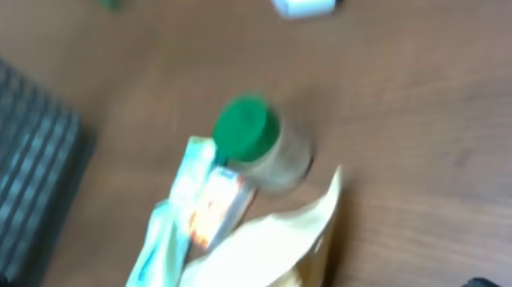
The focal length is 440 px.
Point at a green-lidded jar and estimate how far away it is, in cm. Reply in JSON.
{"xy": [262, 144], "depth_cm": 39.5}
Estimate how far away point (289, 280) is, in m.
0.320
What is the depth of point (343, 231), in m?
0.389
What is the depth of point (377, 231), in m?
0.369
